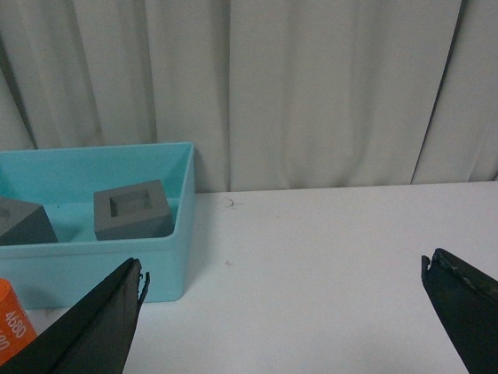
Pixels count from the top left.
- If each half of the frame held a separate inventory, which half's inventory, left or right, would be missing the blue box near (x=50, y=275)?
- right
- Which direction, right or left, would the square-recess cube near (x=130, y=210) travel in this view if relocated farther from the gripper on the same side?
- left
